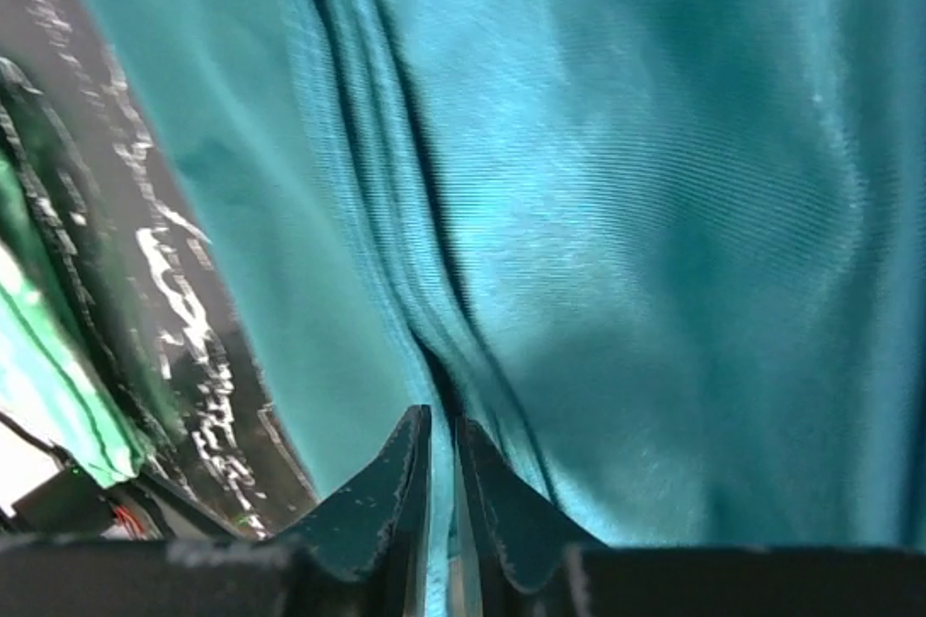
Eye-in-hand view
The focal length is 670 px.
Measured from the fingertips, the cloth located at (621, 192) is 7 centimeters away.
